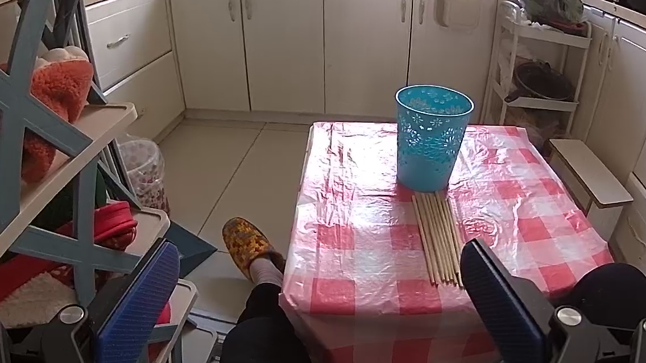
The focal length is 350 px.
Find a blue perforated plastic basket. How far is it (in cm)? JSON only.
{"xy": [432, 116], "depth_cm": 51.6}
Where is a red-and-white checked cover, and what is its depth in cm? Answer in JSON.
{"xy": [359, 298], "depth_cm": 40.8}
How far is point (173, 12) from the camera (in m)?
1.493
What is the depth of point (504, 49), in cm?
125.9
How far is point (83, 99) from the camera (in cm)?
30.5
